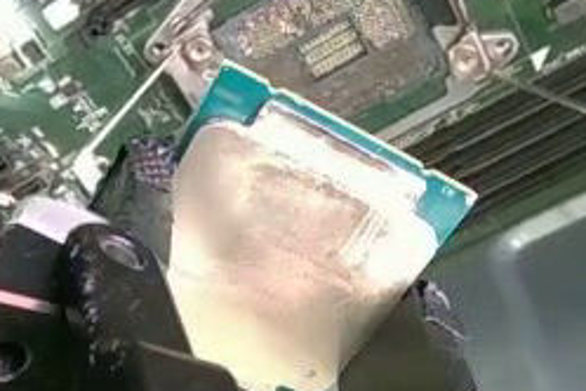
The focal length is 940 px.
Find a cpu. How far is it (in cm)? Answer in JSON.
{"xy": [295, 241], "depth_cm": 14.4}
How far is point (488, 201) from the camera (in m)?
0.323
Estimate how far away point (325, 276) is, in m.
0.148
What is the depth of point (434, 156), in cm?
31.4
